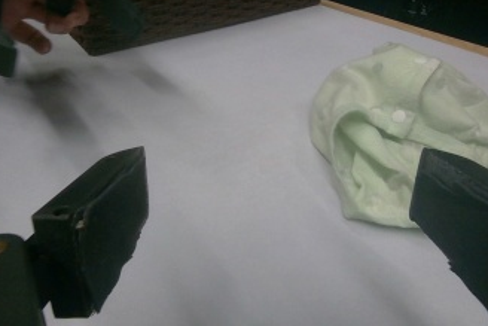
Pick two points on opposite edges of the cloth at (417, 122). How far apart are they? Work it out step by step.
Actual size ≈ 11.3 cm
Opposite edges: (335, 172), (477, 86)
Size in pixels = √((477 - 335)² + (172 - 86)²) = 166 px
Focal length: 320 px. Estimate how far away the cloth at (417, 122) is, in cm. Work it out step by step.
Depth = focal length · actual size / size in pixels = 320 · 11.3 / 166 = 21.8 cm
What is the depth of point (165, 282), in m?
0.160
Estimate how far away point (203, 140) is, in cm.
24.8
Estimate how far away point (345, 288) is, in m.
0.159
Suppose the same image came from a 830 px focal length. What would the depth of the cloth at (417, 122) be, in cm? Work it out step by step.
Depth = focal length · actual size / size in pixels = 830 · 11.3 / 166 = 56.5 cm
